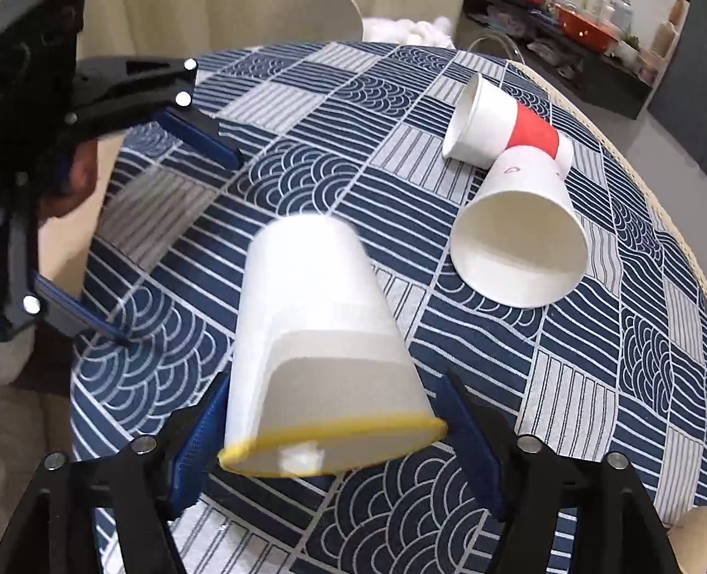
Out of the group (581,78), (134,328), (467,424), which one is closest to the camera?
(467,424)

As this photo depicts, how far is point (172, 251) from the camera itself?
0.178 m

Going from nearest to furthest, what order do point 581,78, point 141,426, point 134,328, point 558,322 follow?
point 141,426 → point 134,328 → point 558,322 → point 581,78

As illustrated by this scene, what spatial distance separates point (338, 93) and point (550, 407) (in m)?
0.306

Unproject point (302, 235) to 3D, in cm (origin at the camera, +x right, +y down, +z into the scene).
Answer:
(-1.8, -1.8, 11.5)

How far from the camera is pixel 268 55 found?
0.333m

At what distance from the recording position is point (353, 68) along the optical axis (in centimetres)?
32.2

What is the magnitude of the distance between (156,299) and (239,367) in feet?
0.352

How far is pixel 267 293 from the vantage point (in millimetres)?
100

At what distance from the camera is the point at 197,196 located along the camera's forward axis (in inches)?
7.91

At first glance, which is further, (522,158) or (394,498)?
(522,158)

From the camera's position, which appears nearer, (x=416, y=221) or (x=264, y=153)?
(x=416, y=221)

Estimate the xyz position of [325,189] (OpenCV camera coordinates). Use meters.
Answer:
(-0.018, -0.063, 0.213)

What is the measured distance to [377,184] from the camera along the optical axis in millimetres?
221

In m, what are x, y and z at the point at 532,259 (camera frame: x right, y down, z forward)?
(0.103, -0.016, 0.174)

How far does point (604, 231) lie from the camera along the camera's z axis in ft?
0.759

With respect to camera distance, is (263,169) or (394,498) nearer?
(394,498)

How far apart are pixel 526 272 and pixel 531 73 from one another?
458 mm

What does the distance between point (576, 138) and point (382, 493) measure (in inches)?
16.43

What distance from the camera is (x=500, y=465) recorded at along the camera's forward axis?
0.221 feet

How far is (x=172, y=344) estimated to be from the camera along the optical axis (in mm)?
151

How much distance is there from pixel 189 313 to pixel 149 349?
29 millimetres

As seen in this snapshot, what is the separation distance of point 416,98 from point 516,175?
19.7cm
